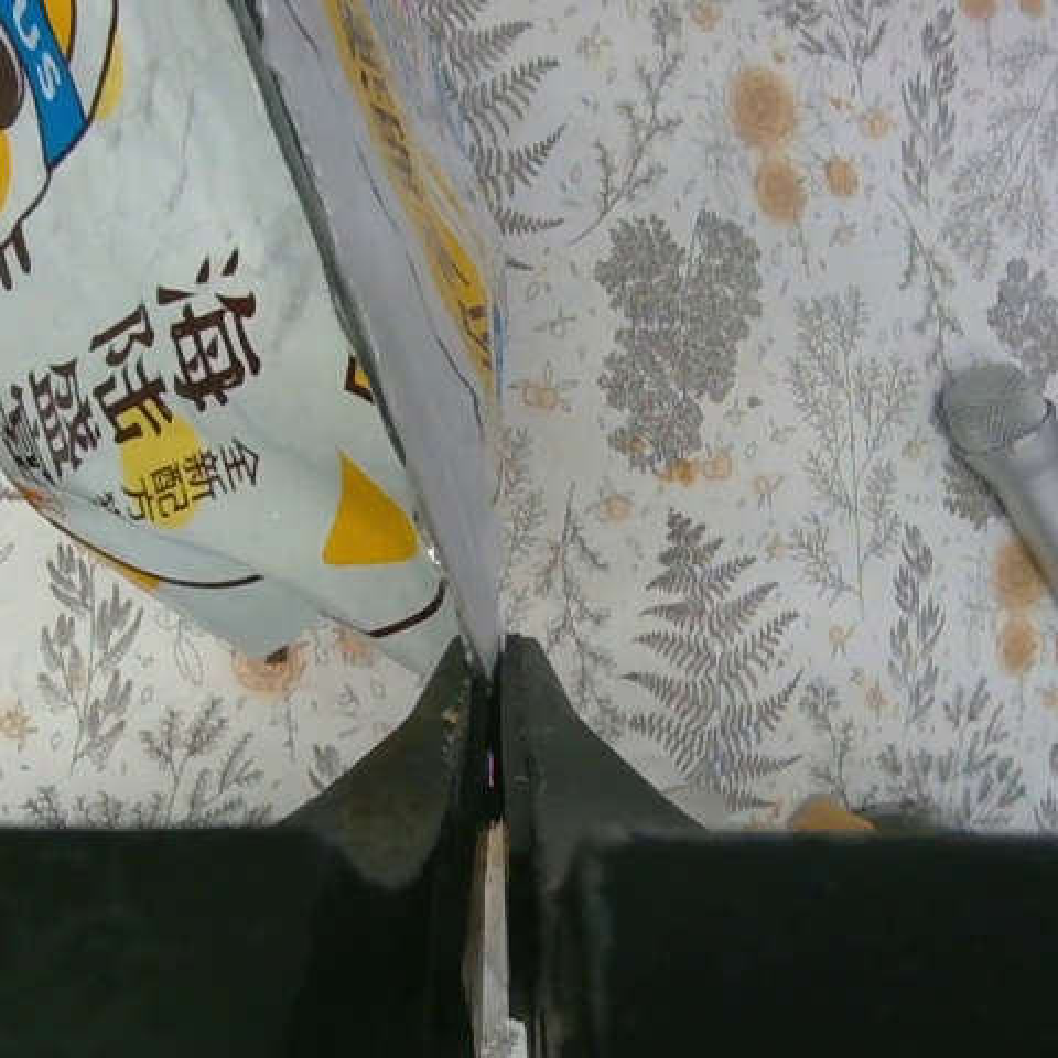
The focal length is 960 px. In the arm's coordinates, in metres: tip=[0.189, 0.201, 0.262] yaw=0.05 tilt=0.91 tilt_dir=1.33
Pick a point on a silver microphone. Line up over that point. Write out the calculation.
Silver microphone: at (997, 408)
Spot straight below the gripper: (290, 578)
Error right in the image: about 0.342 m
Error up in the image: about 0.076 m
Image right, in the arm's axes = (cos(yaw), sin(yaw)) = (cos(0.05), sin(0.05)) = (0.999, 0.050)
Image up, in the arm's axes = (-sin(yaw), cos(yaw)) = (-0.050, 0.999)
Move = error right * image right + error up * image up = 0.342 * (0.999, 0.050) + 0.076 * (-0.050, 0.999) = (0.338, 0.093) m
Goal = tip + move = (0.189, 0.201) + (0.338, 0.093) = (0.527, 0.294) m
Distance to move = sqrt(0.338^2 + 0.093^2) = 0.351 m
Lined up to begin with (within 0.02 m)? 0.351 >= 0.02, so no
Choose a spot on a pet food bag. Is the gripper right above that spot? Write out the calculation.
Pet food bag: at (173, 230)
Spot straight below the gripper: (290, 578)
Error right in the image: about -0.047 m
Error up in the image: about 0.073 m
Image right, in the arm's axes = (cos(yaw), sin(yaw)) = (cos(0.05), sin(0.05)) = (0.999, 0.050)
Image up, in the arm's axes = (-sin(yaw), cos(yaw)) = (-0.050, 0.999)
Move = error right * image right + error up * image up = -0.047 * (0.999, 0.050) + 0.073 * (-0.050, 0.999) = (-0.051, 0.071) m
Goal = tip + move = (0.189, 0.201) + (-0.051, 0.071) = (0.138, 0.272) m
Distance to move = sqrt((-0.051)^2 + 0.071^2) = 0.087 m
Lined up (within 0.02 m)? 0.087 >= 0.02, so no
